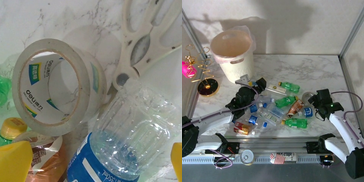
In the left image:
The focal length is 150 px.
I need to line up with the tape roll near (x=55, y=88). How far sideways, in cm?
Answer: left: 6.5 cm
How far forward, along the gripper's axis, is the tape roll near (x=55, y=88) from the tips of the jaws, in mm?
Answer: ~121 mm
